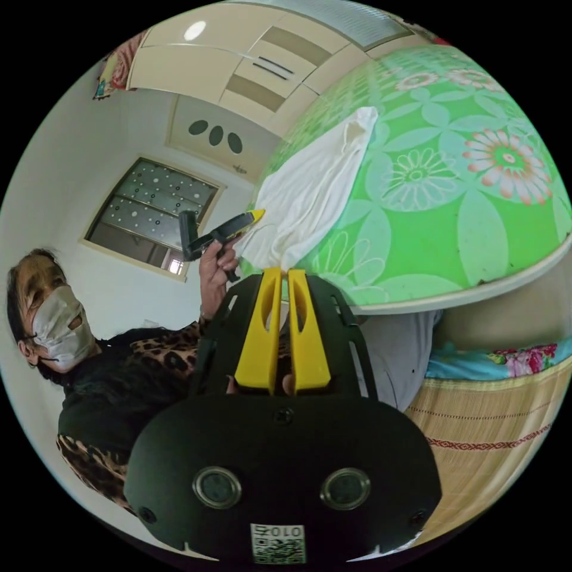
Q: What's nearer the camera in this picture, the surface at (240, 339) or the surface at (142, 291)?
A) the surface at (240, 339) B) the surface at (142, 291)
A: A) the surface at (240, 339)
Q: What's nearer the camera in this picture, the surface at (372, 179) or the surface at (157, 322)?
A) the surface at (157, 322) B) the surface at (372, 179)
A: B) the surface at (372, 179)
Q: What's nearer the camera in this picture, the surface at (147, 286) or the surface at (246, 178)?
A) the surface at (246, 178) B) the surface at (147, 286)
A: B) the surface at (147, 286)
Q: Check whether the distance from the camera to the surface at (155, 284) exceeds 2 metres.
A) No B) Yes
A: A) No
